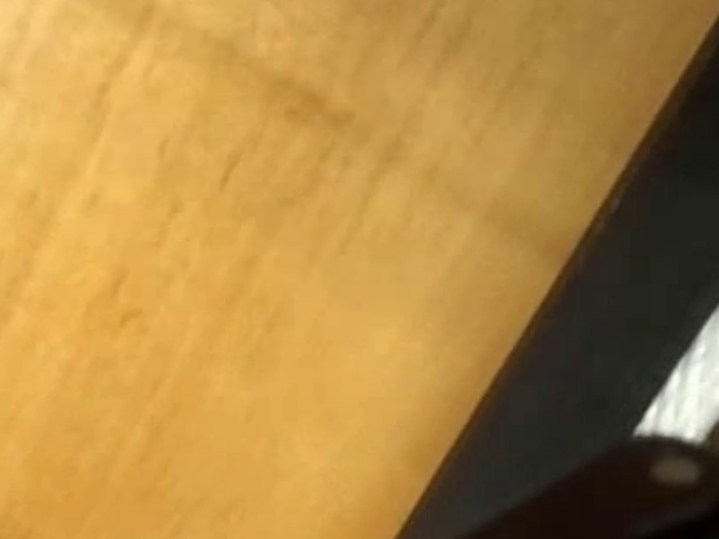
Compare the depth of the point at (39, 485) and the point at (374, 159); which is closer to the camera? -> point at (374, 159)
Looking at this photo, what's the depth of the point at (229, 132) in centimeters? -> 30.3
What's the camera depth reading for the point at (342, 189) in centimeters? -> 30.3
